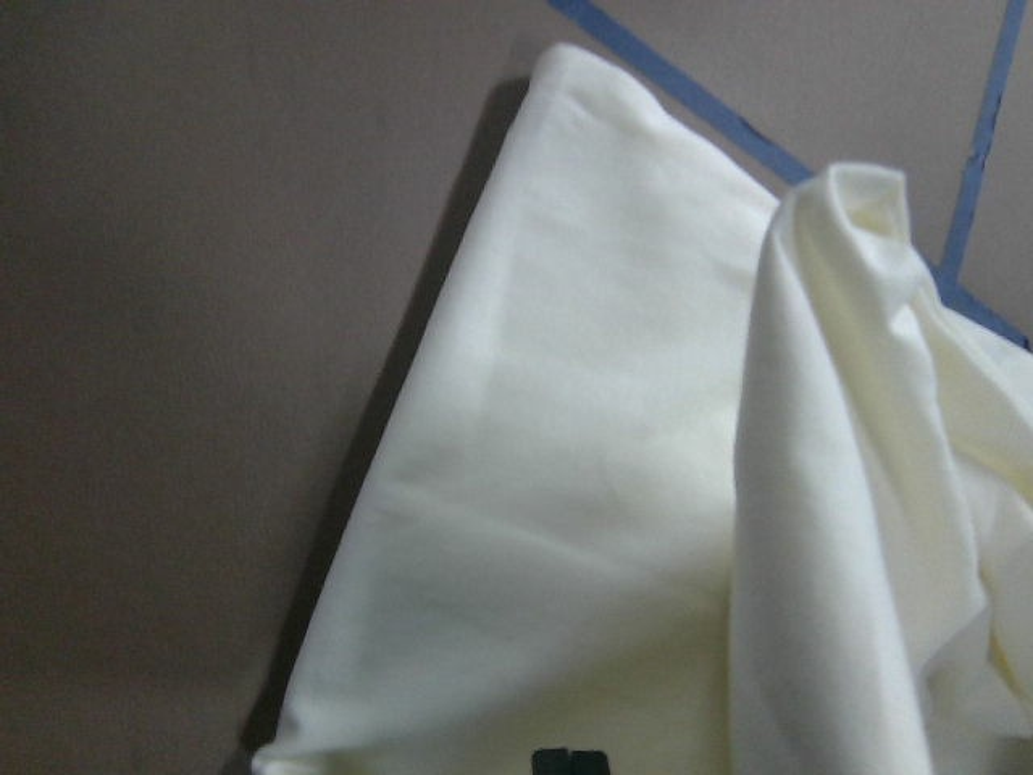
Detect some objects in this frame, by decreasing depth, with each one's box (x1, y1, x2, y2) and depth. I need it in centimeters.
- blue tape: [938, 0, 1027, 287], 29.1 cm
- blue tape: [549, 0, 812, 184], 22.2 cm

